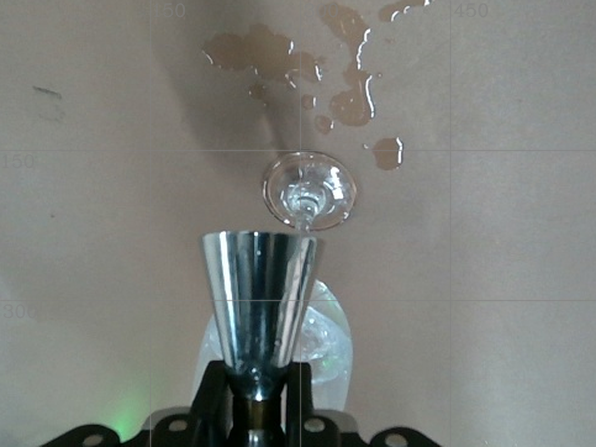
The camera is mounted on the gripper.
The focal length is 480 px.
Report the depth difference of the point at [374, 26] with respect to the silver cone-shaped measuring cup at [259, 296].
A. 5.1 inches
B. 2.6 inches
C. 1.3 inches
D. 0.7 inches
A
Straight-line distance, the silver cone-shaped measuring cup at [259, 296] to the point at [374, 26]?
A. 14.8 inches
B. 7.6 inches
B
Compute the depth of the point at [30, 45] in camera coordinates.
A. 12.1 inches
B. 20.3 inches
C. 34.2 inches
A
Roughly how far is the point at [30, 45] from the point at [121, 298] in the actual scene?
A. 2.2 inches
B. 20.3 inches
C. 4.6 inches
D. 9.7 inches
D
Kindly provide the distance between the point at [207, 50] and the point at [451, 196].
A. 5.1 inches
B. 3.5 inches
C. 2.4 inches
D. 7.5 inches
D
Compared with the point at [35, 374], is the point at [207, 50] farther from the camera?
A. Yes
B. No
B
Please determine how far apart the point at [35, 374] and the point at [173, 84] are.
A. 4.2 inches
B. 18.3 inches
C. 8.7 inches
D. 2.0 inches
B
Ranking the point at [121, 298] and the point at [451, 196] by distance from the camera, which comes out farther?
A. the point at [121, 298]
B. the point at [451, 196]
A
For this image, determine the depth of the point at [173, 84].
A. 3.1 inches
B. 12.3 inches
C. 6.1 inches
B
